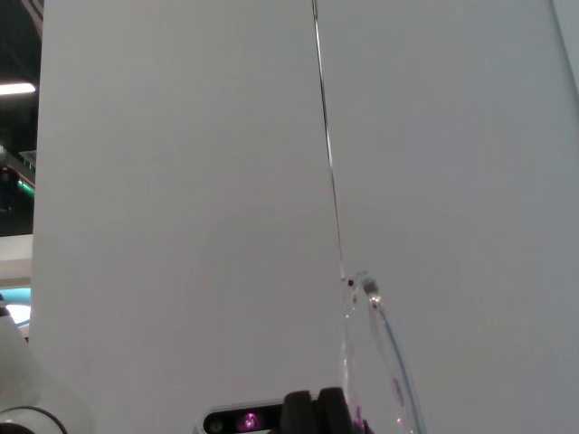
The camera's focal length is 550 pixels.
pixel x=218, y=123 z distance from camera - 75.5 cm
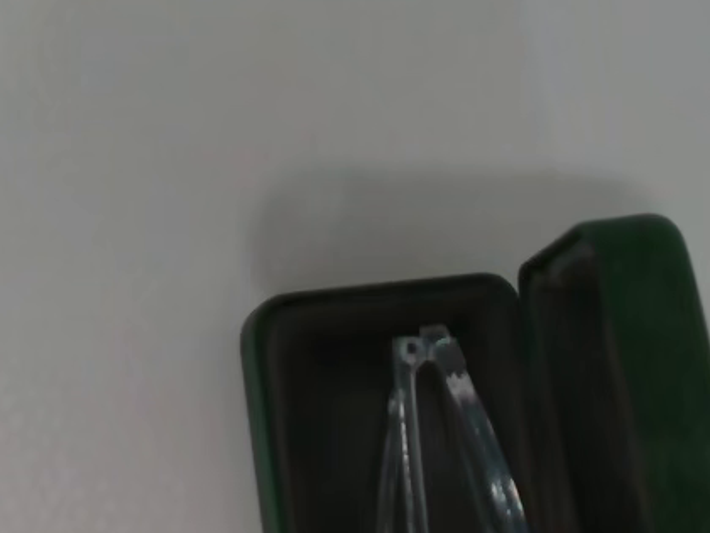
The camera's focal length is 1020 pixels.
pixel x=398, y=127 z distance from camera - 25.6 cm
